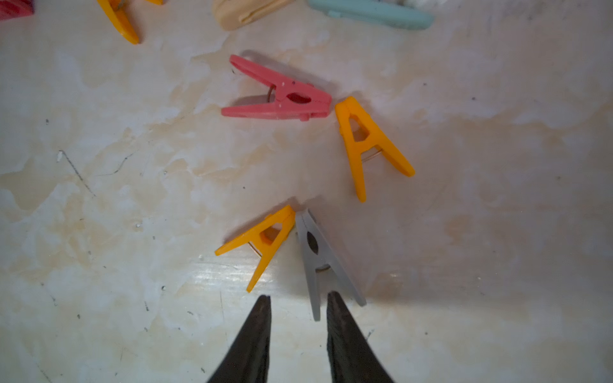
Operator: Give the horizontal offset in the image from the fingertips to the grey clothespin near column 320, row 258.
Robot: Just about 0.010 meters right.
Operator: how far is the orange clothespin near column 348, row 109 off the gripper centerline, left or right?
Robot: Roughly 0.023 meters right for the orange clothespin near column 348, row 109.
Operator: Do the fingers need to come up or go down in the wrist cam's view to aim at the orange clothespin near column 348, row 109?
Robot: Up in the wrist-cam view.
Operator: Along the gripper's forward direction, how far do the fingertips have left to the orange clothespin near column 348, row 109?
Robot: 0.054 meters more.
